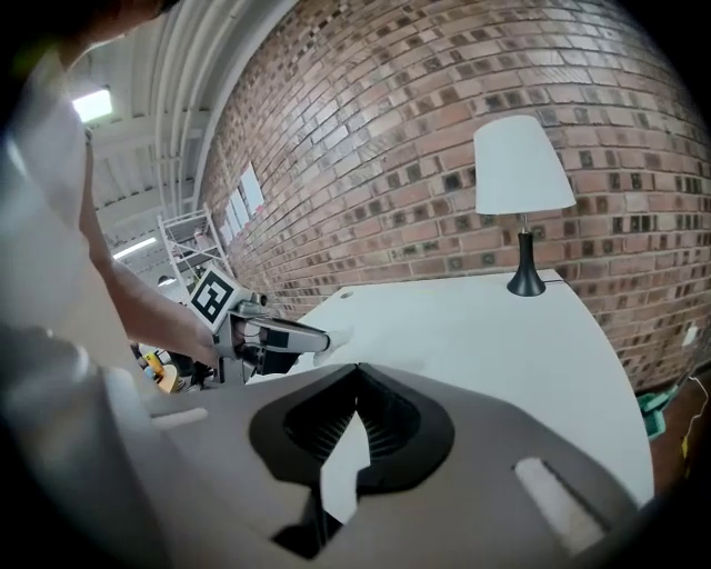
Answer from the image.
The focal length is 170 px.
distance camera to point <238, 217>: 47 in
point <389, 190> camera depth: 20 in
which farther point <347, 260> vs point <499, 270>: point <347, 260>
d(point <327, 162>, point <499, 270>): 28 in
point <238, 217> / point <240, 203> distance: 6 in
